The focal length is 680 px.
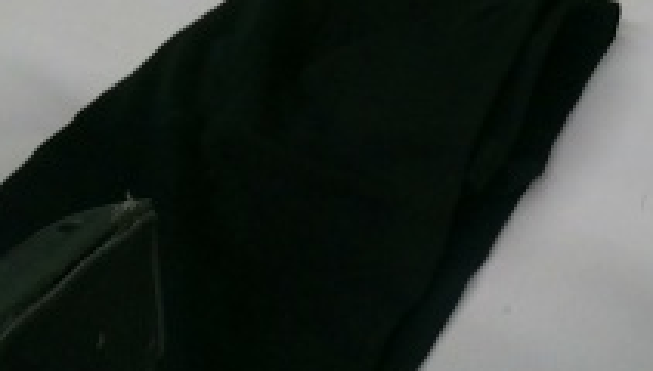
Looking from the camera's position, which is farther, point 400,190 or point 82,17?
point 82,17

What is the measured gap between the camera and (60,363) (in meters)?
0.070

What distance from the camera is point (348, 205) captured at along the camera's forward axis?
246mm

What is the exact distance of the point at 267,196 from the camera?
25.4 centimetres

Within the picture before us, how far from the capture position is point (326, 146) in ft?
0.840

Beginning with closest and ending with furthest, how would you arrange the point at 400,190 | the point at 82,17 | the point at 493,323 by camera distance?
the point at 493,323
the point at 400,190
the point at 82,17

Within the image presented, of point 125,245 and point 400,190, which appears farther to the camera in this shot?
point 400,190

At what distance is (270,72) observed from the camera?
0.911ft

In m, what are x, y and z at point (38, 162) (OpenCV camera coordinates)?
(-0.119, -0.010, 0.300)

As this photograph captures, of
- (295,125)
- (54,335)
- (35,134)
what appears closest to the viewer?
(54,335)

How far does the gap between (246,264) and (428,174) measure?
71mm

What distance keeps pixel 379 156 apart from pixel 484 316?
0.237 feet

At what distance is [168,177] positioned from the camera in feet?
0.867

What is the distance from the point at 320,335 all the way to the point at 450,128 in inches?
3.27

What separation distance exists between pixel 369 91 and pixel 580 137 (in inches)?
3.23

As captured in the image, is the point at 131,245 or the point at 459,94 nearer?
the point at 131,245

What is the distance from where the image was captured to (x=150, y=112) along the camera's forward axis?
0.287 metres

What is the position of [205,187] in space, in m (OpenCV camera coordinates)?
(-0.044, 0.000, 0.259)

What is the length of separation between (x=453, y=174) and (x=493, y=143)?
0.018 metres

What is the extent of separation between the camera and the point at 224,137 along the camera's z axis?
0.266 meters

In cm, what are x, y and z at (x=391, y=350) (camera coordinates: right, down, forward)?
(2.1, 5.1, 20.8)

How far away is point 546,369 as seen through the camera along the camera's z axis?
0.189 metres

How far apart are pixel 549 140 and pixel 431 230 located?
2.27 inches
